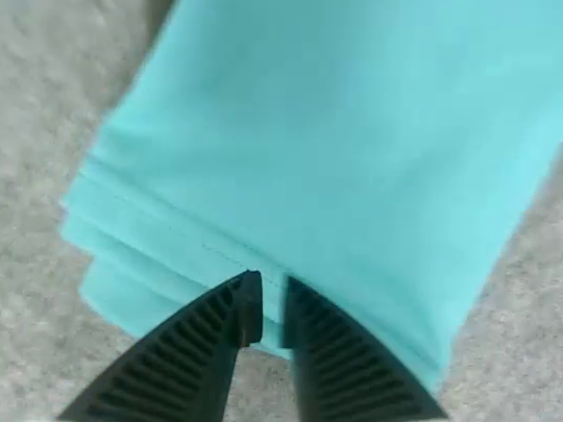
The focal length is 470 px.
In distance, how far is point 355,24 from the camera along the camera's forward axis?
0.549ft

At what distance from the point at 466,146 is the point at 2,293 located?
0.22m

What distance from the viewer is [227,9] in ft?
0.57

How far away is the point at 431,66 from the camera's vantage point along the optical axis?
16.9 cm

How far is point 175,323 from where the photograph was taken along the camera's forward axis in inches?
4.26

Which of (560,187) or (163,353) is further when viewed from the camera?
(560,187)

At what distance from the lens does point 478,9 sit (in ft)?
0.55

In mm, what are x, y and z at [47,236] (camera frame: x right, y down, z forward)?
(-107, 11, 219)

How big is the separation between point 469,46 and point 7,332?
242 millimetres

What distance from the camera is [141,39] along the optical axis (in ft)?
0.65

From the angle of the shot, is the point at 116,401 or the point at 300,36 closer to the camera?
the point at 116,401

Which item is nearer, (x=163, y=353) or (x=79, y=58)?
(x=163, y=353)

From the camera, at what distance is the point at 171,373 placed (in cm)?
9.2

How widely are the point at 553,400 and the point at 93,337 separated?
0.728 ft

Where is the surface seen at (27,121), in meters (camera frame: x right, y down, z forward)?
(-0.110, -0.039, 0.208)

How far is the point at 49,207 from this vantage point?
21.5cm

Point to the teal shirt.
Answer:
[369, 117]

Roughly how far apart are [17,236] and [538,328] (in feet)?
0.79
